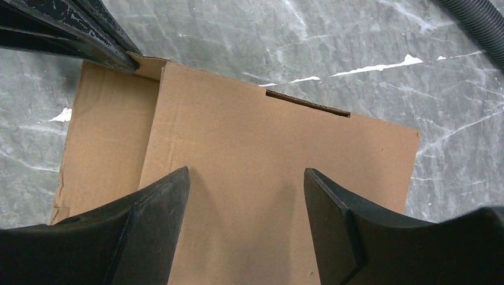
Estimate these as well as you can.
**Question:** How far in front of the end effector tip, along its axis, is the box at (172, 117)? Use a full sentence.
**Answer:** Measured along the approach axis, the fingertips are short of the box at (172, 117) by 2.5 cm.

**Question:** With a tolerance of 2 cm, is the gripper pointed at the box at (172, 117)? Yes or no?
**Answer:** no

